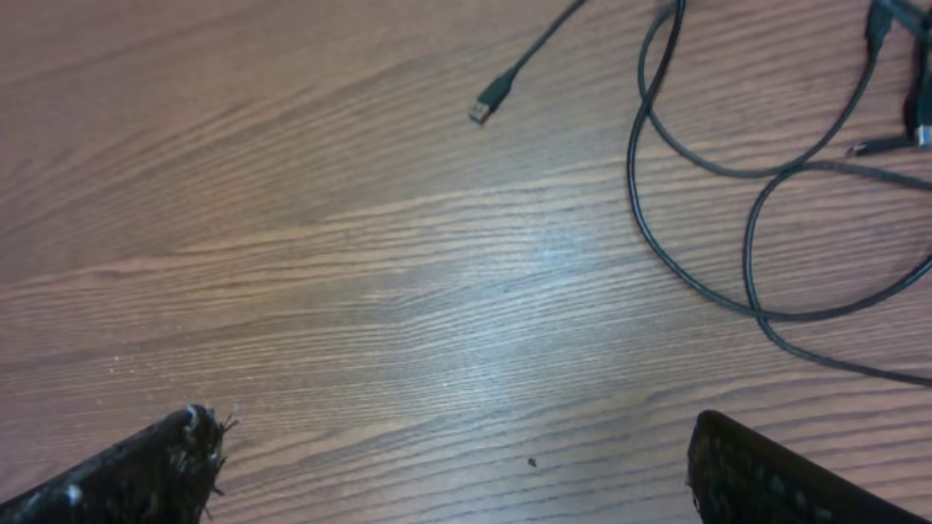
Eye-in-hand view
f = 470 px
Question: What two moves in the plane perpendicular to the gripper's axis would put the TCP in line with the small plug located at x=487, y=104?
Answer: Right 1.7 centimeters, up 3.0 centimeters.

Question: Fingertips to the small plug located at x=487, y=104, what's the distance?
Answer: About 30.9 centimeters.

